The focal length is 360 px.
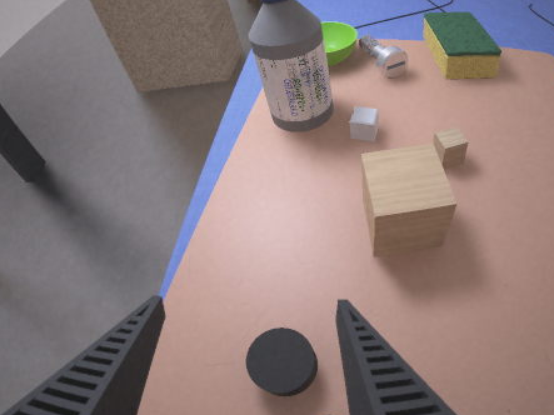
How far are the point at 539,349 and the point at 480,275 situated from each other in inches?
2.93

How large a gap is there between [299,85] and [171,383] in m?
0.277

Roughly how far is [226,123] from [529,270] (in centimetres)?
34.4

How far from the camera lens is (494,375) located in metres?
0.195

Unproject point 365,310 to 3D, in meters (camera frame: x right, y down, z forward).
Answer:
(0.064, 0.075, 0.246)

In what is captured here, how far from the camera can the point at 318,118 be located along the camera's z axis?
1.172ft

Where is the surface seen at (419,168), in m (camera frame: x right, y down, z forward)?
(0.101, -0.027, 0.239)

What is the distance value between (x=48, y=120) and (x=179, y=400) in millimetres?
2205

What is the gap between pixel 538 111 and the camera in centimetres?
31.5

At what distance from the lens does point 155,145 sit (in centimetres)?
143.7

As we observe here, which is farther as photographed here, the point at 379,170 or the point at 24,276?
the point at 24,276

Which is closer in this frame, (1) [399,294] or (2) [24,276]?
(1) [399,294]

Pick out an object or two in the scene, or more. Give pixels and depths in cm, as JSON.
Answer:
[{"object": "bolt", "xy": [385, 58], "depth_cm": 36.5}, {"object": "cap", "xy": [282, 361], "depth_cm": 21.5}, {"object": "block", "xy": [405, 199], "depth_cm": 22.7}, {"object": "bottle", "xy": [290, 59], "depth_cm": 29.7}]

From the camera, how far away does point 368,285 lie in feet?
0.843

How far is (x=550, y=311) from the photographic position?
20.5 centimetres

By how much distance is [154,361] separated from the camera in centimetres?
25.2

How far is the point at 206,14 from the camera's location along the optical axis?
52.76 inches

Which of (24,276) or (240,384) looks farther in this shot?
(24,276)
